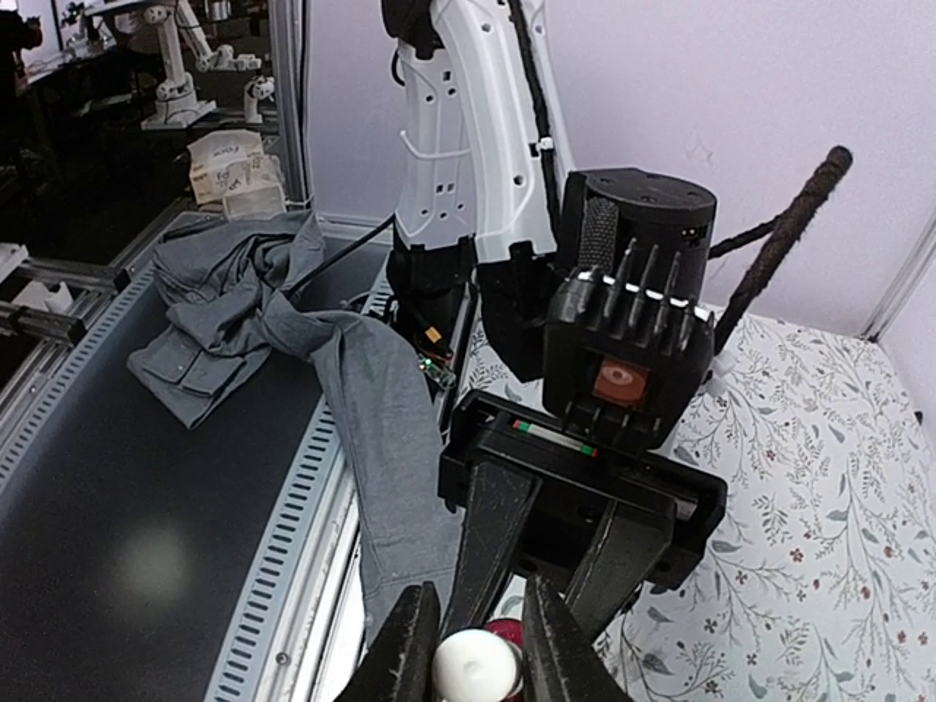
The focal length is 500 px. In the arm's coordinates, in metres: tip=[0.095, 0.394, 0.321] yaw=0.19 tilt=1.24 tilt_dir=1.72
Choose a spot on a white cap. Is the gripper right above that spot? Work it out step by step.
White cap: pixel (476, 666)
Going straight down, the gripper lands: below the image
Gap right in the image ≈ -0.002 m
Gap up in the image ≈ -0.017 m, ignoring height (the point only appears above the landing spot because of the viewpoint)
Image right, in the arm's axes = (cos(yaw), sin(yaw)) = (cos(0.19), sin(0.19)) = (0.982, 0.189)
Image up, in the arm's axes = (-sin(yaw), cos(yaw)) = (-0.189, 0.982)
Move = gap right * image right + gap up * image up = -0.002 * (0.982, 0.189) + (-0.017) * (-0.189, 0.982) = (0.001, -0.017) m
New position = tip + move = (0.095, 0.394) + (0.001, -0.017) = (0.096, 0.377) m
Distance to move = sqrt(0.001^2 + (-0.017)^2) = 0.017 m
Lined up (within 0.02 m)? 0.017 < 0.02, so yes
